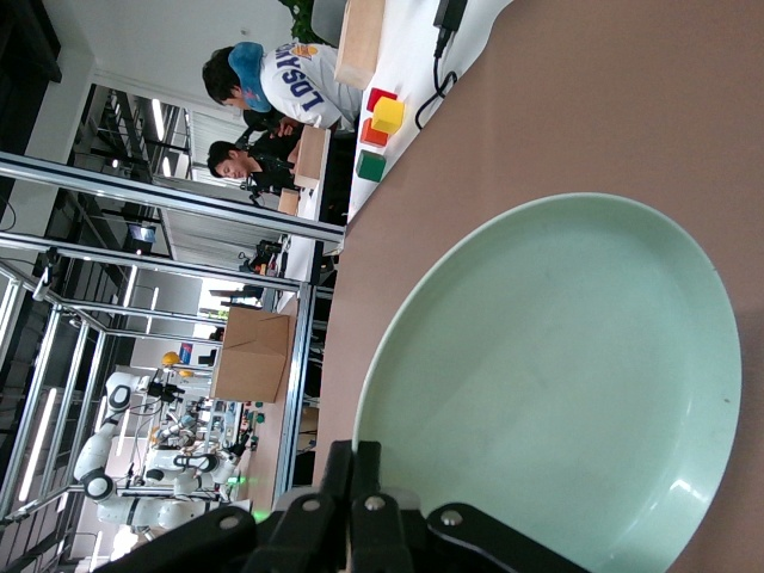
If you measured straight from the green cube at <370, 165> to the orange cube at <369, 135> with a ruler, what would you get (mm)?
90 millimeters
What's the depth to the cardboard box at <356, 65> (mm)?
1440 millimeters
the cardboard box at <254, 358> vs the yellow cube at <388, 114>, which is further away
the cardboard box
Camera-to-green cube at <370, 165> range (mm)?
973 millimeters
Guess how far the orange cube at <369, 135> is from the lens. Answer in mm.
1017 millimeters
